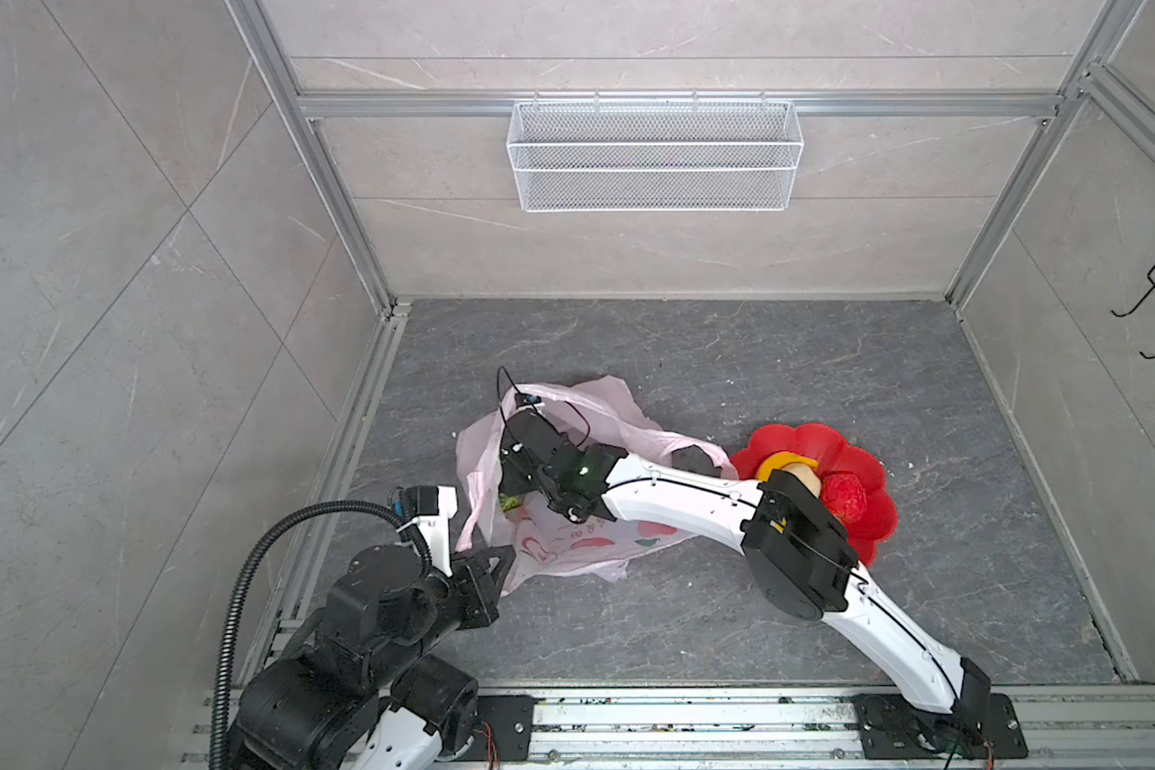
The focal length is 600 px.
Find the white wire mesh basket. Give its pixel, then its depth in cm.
(735, 161), 90.6 cm
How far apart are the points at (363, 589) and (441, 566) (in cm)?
12.1
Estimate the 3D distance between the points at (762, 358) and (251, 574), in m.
0.869
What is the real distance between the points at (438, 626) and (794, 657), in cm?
49.6
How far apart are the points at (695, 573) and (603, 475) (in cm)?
29.9
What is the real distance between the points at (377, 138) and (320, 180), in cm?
12.4
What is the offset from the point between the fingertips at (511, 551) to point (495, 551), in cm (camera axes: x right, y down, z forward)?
-1.1, -1.0, -2.9
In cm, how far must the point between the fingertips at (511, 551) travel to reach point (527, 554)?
7.1
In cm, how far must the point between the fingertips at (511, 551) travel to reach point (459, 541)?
7.2
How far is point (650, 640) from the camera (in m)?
0.821
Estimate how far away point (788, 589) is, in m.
0.570
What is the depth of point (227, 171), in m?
0.803
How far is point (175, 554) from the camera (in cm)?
72.8
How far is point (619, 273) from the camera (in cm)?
122.7
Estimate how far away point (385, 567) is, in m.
0.485
